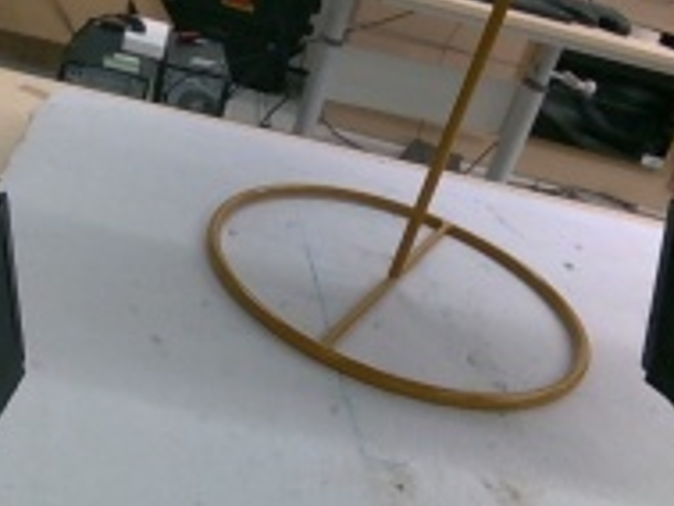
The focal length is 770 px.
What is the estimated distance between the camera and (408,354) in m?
0.29

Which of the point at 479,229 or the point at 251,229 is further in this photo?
the point at 479,229

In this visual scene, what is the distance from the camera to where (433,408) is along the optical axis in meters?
0.26

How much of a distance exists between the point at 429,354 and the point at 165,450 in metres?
0.12

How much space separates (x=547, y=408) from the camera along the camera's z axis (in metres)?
0.29

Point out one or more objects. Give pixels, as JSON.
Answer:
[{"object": "wire hat stand", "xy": [404, 290]}]

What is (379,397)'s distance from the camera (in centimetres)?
25.8

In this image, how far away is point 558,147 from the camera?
2940mm

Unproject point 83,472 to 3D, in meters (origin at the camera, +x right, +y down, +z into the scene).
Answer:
(-0.062, 0.054, 0.187)

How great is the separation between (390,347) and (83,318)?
0.11m

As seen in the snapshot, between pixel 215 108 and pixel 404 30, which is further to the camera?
pixel 404 30

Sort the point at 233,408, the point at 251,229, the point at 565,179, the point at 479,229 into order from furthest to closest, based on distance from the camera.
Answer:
1. the point at 565,179
2. the point at 479,229
3. the point at 251,229
4. the point at 233,408

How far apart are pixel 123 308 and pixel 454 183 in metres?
0.28

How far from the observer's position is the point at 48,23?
255.7cm

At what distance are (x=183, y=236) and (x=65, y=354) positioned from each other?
0.323 ft

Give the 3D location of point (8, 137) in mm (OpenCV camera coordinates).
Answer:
(-173, -61, 389)

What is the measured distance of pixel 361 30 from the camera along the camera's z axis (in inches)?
85.74

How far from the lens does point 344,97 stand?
87.86 inches
